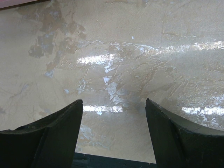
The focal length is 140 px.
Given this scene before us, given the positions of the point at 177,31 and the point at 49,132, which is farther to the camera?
the point at 177,31

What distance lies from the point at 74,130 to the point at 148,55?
13.0 centimetres

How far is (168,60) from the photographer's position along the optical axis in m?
0.18

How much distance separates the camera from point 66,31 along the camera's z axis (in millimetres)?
226

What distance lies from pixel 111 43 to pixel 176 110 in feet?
0.42

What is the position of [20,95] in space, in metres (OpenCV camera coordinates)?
(-0.191, 0.019, 0.275)

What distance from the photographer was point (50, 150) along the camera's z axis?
0.246 feet

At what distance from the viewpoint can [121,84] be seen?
0.20 metres

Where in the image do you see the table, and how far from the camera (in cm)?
(113, 112), 20.8 cm

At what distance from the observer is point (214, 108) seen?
16.2cm

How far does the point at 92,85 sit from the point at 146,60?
3.58 inches

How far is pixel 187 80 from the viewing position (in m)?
0.17

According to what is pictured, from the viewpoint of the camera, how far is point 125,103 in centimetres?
20.0

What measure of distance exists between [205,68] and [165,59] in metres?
0.05

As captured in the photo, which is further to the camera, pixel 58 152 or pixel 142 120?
pixel 142 120

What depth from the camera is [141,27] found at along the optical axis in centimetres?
18.5

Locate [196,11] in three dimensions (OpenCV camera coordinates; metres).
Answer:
(0.097, -0.088, 0.162)

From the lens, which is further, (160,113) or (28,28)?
(28,28)
